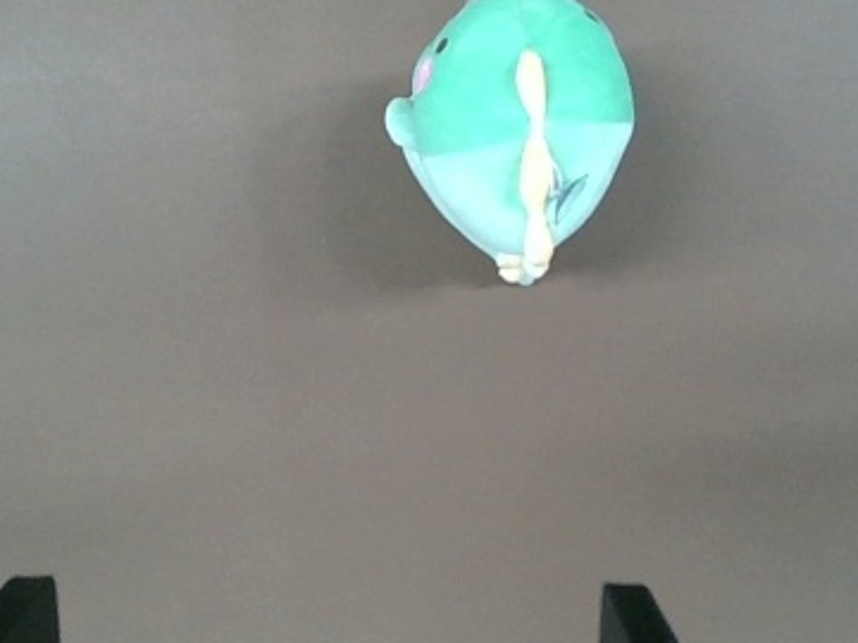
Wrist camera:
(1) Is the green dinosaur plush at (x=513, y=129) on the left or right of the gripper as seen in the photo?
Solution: right
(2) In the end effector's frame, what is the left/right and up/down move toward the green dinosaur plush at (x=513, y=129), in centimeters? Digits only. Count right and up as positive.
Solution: (6.3, 9.3)
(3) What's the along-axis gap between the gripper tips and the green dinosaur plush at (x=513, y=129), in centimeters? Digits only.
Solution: 24.9
